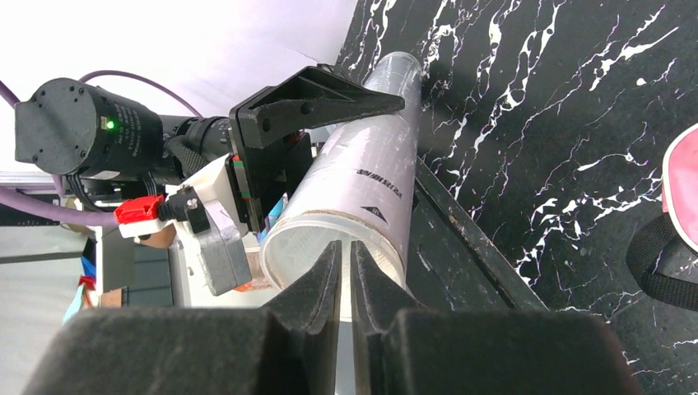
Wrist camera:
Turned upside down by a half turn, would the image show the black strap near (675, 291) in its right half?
No.
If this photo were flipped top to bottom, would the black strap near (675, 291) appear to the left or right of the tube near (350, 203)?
Right.
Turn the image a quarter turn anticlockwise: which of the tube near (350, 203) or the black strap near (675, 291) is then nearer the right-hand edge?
The black strap.
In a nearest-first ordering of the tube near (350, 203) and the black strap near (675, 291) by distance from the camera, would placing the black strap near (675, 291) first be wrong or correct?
Wrong.
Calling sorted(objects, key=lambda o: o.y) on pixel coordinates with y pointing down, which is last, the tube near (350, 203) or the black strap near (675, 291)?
The black strap.
